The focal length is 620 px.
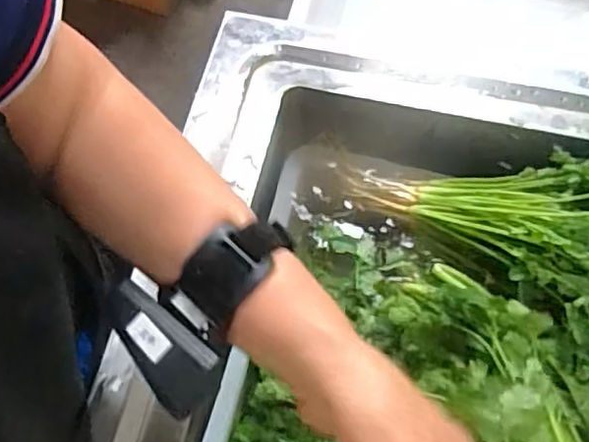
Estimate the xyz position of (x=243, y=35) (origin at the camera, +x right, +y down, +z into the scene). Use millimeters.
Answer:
(-50, -181, 581)

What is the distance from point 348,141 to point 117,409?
1.081ft

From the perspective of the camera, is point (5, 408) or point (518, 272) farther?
point (518, 272)

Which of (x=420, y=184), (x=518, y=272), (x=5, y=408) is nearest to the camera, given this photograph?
(x=5, y=408)

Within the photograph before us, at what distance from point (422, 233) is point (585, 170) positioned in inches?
5.90

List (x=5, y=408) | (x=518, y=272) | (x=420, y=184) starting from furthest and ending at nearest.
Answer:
(x=420, y=184)
(x=518, y=272)
(x=5, y=408)

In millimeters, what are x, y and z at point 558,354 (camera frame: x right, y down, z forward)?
(209, 102, 531)

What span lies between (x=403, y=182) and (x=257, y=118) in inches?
6.01

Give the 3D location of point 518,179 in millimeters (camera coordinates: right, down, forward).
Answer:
(198, -40, 565)

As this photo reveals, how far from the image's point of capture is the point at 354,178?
607mm

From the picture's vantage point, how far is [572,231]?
0.532 metres

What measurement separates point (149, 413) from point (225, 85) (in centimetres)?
28.5

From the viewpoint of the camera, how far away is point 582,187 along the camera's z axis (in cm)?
53.7

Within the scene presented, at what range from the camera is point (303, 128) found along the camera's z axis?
2.060 ft

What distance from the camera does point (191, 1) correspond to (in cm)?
153.2

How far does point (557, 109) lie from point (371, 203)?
185 millimetres

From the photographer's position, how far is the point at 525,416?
36.9 centimetres

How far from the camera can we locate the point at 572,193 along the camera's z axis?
0.540m

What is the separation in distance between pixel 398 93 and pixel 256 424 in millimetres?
314

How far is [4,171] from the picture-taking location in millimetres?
261

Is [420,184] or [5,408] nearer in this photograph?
[5,408]

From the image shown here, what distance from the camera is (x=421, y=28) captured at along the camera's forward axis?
0.967 m
